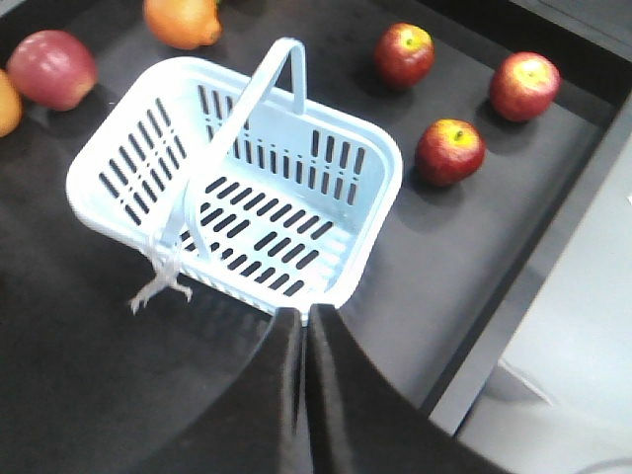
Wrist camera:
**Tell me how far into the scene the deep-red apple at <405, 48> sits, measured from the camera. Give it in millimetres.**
600mm

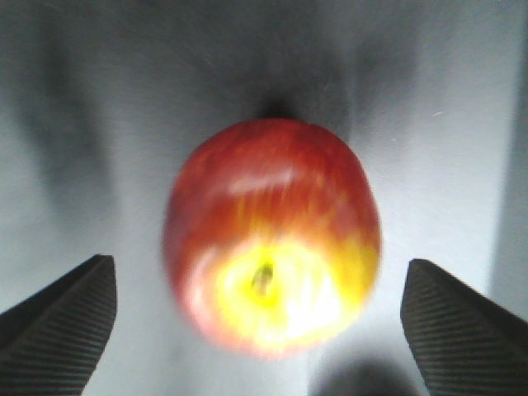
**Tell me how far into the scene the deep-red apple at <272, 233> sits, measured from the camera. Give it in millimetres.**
110mm

